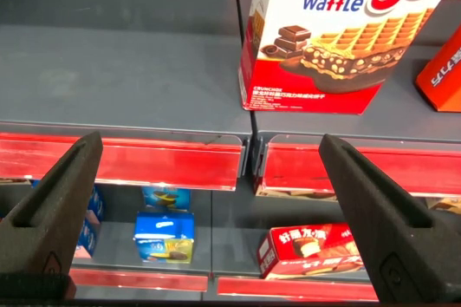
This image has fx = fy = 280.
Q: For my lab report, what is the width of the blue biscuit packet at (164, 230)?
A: 9.6 centimeters
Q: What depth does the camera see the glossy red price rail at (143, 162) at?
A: 22.3 centimeters
